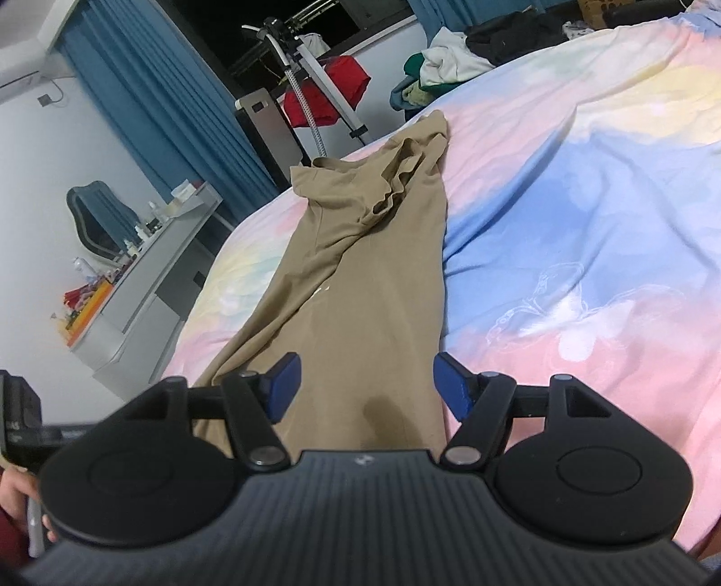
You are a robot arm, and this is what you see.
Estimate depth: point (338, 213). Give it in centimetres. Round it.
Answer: 42
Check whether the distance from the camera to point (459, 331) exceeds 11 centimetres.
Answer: yes
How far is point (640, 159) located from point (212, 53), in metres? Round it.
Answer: 2.18
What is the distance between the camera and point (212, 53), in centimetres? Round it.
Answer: 154
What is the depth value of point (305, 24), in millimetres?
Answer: 1662
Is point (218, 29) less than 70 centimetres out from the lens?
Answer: no
